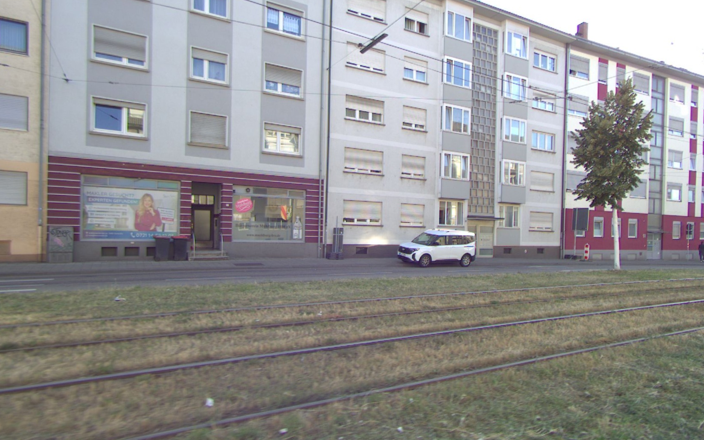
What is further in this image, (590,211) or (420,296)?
(590,211)

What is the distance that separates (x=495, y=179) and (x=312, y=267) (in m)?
15.7

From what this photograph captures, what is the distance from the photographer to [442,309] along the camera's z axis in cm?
814

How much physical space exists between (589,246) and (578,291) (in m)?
25.2

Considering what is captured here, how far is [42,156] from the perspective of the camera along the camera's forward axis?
642 inches

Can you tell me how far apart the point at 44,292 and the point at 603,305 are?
12297mm

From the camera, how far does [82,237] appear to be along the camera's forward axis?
17042 mm

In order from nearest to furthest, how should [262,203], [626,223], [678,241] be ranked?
[262,203]
[626,223]
[678,241]

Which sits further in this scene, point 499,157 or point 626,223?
point 626,223

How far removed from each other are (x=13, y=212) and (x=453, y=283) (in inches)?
644

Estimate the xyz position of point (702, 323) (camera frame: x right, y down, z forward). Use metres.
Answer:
(6.09, 1.74, 7.34)

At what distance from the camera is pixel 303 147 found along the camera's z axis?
21.8 metres

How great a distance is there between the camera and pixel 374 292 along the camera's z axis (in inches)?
399

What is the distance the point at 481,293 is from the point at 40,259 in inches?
645

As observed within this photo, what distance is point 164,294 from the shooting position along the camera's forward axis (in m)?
9.15

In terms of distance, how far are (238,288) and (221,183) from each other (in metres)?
10.5

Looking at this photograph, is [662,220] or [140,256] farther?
[662,220]

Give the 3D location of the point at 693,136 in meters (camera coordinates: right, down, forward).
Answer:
(31.27, -7.31, 39.28)

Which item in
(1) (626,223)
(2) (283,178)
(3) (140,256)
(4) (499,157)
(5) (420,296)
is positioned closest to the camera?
(5) (420,296)

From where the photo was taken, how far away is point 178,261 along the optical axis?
17.7 meters

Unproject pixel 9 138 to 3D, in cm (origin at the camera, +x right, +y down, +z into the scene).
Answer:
(-1296, -298, 1580)

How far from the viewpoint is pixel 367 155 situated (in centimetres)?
2376

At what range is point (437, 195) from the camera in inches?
1026
